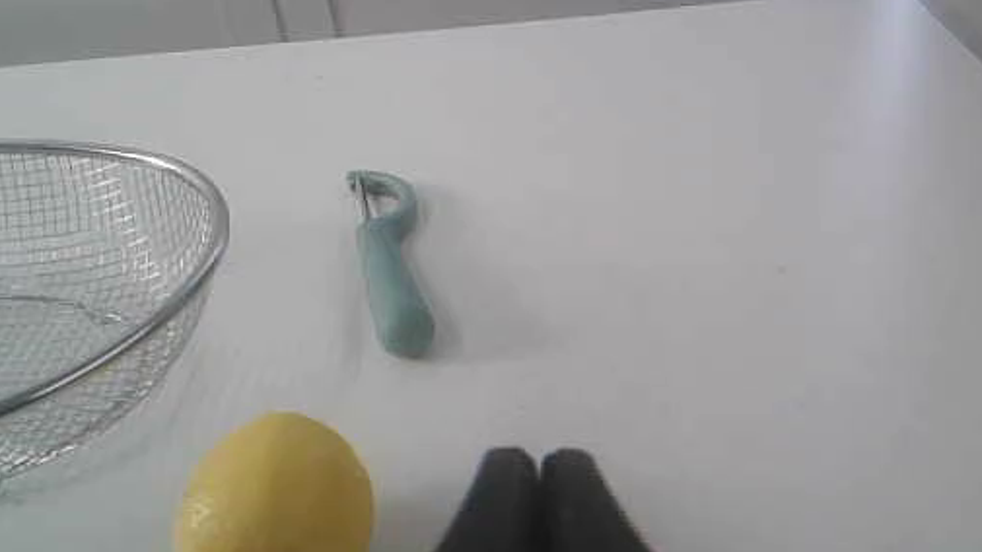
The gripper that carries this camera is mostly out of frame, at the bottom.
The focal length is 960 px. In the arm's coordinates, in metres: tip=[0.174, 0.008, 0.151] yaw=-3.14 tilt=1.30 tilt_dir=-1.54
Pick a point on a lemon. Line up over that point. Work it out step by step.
Lemon: pixel (275, 514)
Where the gripper would land: below the image
Error right in the image ≈ -0.080 m
Error up in the image ≈ 0.104 m
Image right, in the arm's axes = (cos(yaw), sin(yaw)) = (cos(-3.14), sin(-3.14)) = (-1.000, -0.002)
Image up, in the arm's axes = (-sin(yaw), cos(yaw)) = (0.002, -1.000)
Move = error right × image right + error up × image up = -0.080 × (-1.000, -0.002) + 0.104 × (0.002, -1.000) = (0.080, -0.104) m
Goal = tip + move = (0.174, 0.008) + (0.080, -0.104) = (0.254, -0.096) m
Length of the move = √(0.080² + (-0.104)²) = 0.131 m
Lined up before moving (within 0.02 m)? 0.131 ≥ 0.02, so no
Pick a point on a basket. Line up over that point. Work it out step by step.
Basket: pixel (195, 280)
Where the gripper would land: below the image
Error right in the image ≈ -0.127 m
Error up in the image ≈ 0.201 m
Image right, in the arm's axes = (cos(yaw), sin(yaw)) = (cos(-3.14), sin(-3.14)) = (-1.000, -0.002)
Image up, in the arm's axes = (-sin(yaw), cos(yaw)) = (0.002, -1.000)
Move = error right × image right + error up × image up = -0.127 × (-1.000, -0.002) + 0.201 × (0.002, -1.000) = (0.127, -0.201) m
Goal = tip + move = (0.174, 0.008) + (0.127, -0.201) = (0.301, -0.193) m
Length of the move = √(0.127² + (-0.201)²) = 0.238 m
Lined up before moving (within 0.02 m)? 0.238 ≥ 0.02, so no
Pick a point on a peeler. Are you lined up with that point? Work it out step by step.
Peeler: pixel (391, 269)
Where the gripper would land: below the image
Error right in the image ≈ -0.072 m
Error up in the image ≈ 0.278 m
Image right, in the arm's axes = (cos(yaw), sin(yaw)) = (cos(-3.14), sin(-3.14)) = (-1.000, -0.002)
Image up, in the arm's axes = (-sin(yaw), cos(yaw)) = (0.002, -1.000)
Move = error right × image right + error up × image up = -0.072 × (-1.000, -0.002) + 0.278 × (0.002, -1.000) = (0.073, -0.278) m
Goal = tip + move = (0.174, 0.008) + (0.073, -0.278) = (0.247, -0.270) m
Length of the move = √(0.073² + (-0.278)²) = 0.287 m
Lined up (within 0.02 m)? 0.287 ≥ 0.02, so no
